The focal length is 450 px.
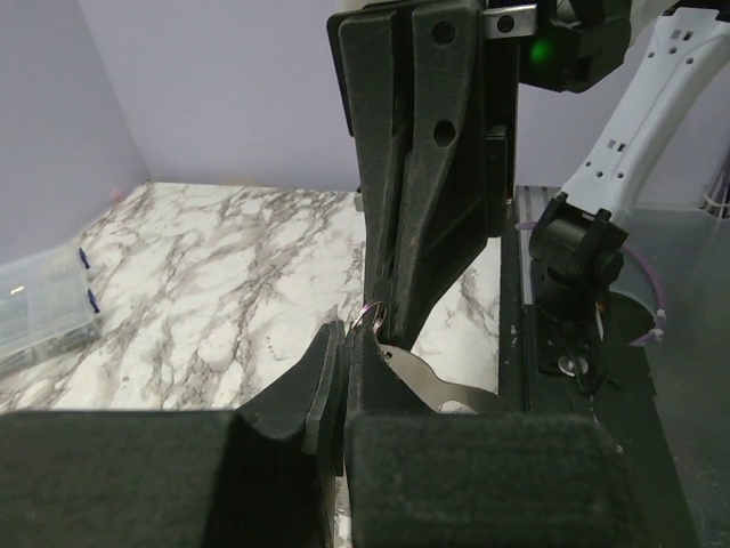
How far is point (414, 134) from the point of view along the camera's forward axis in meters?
0.164

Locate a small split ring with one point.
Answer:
(370, 307)

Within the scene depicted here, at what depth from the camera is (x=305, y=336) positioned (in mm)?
547

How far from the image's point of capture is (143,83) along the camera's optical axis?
81.0 cm

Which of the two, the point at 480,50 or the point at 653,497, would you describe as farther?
the point at 653,497

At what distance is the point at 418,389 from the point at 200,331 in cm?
46.9

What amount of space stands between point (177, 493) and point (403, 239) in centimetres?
13.9

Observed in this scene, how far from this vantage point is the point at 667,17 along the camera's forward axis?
397mm

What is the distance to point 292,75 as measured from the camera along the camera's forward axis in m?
0.743

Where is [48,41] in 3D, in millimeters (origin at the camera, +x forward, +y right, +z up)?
(694, -502, 373)

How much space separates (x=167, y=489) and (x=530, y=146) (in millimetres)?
791

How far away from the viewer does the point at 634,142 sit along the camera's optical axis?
41.5 centimetres

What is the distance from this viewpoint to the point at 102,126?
2.653ft

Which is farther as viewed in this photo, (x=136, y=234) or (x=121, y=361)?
(x=136, y=234)

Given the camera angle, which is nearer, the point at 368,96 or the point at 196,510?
the point at 196,510

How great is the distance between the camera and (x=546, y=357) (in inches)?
19.32

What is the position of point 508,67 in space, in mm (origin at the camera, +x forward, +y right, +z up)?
(176, 55, 84)

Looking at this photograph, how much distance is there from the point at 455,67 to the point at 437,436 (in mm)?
150
